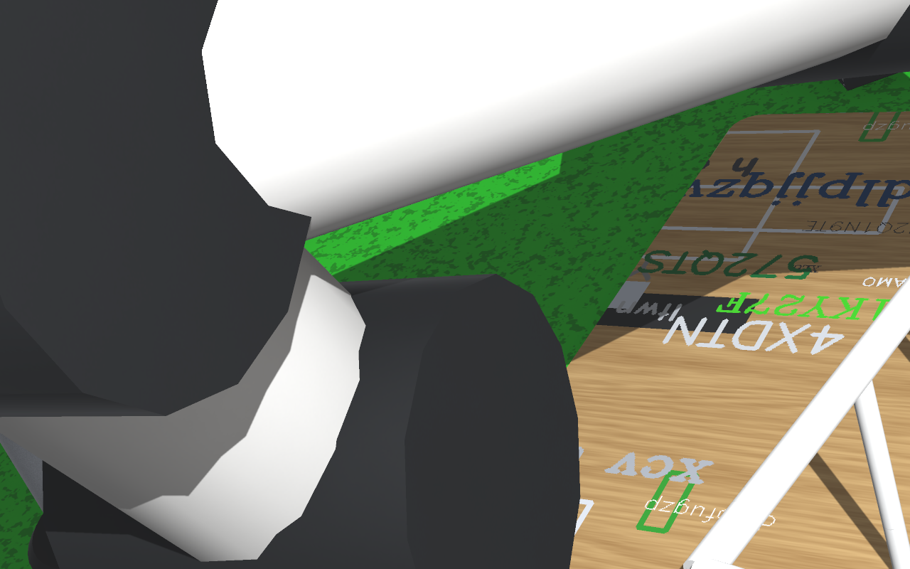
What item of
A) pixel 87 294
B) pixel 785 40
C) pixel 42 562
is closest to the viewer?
pixel 87 294

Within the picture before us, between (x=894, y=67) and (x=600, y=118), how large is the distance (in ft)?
0.389

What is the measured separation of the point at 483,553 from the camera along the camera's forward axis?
1.301 ft

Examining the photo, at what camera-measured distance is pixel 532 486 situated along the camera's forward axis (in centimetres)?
42.4

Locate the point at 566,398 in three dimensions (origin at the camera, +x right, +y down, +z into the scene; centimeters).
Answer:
(3.2, 3.3, 44.7)

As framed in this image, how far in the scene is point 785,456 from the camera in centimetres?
28.8

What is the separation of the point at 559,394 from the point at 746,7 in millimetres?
126

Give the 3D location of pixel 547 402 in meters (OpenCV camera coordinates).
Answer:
(0.026, 0.033, 0.435)

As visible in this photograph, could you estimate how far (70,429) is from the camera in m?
0.329

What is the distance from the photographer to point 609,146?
0.869 m

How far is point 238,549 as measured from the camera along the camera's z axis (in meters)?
0.382

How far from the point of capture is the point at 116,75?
0.915 feet

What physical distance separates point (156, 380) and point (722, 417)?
1.296 feet

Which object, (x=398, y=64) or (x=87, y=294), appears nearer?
(x=87, y=294)

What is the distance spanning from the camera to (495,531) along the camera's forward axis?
1.322ft

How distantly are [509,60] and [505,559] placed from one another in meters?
0.139

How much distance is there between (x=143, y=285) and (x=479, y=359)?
0.134m

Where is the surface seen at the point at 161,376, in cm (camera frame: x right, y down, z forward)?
(-5.4, 1.7, 28.6)

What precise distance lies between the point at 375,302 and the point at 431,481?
5.1cm

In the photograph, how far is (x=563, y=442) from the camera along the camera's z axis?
17.46 inches

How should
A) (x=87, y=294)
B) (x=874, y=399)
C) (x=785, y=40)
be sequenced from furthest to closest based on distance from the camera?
1. (x=785, y=40)
2. (x=874, y=399)
3. (x=87, y=294)

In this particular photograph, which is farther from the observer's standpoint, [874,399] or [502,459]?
[502,459]

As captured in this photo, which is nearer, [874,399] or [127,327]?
[127,327]
